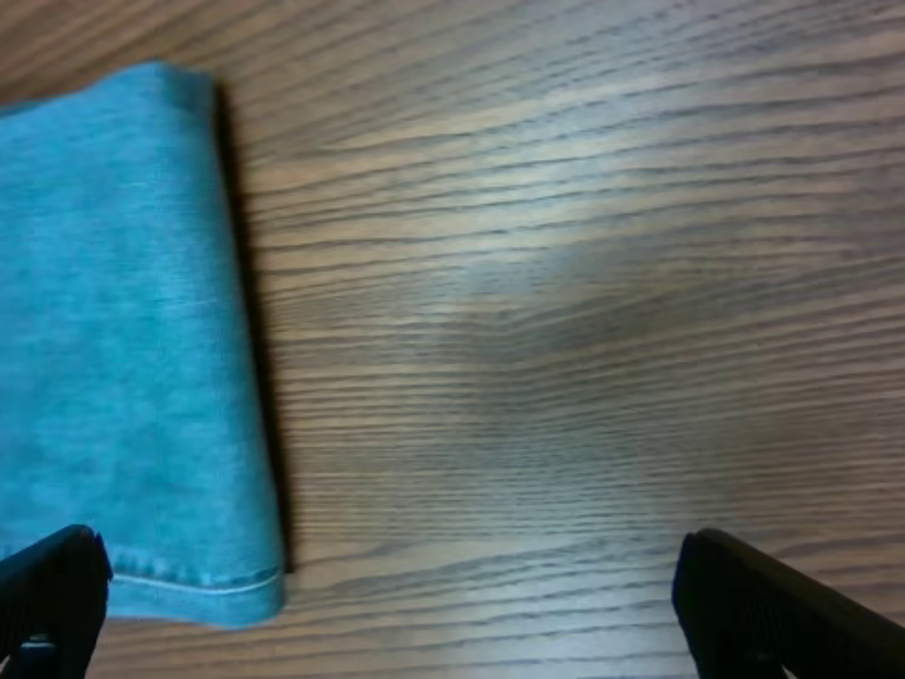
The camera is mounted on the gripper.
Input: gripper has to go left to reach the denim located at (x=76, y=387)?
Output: yes
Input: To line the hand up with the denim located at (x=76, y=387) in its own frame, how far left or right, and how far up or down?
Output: 13.5 centimeters to the left / 5.6 centimeters down
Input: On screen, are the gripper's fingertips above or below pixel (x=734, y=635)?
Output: above
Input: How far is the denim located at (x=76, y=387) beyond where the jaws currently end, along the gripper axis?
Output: 15.4 centimeters
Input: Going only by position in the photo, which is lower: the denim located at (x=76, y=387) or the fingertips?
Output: the fingertips
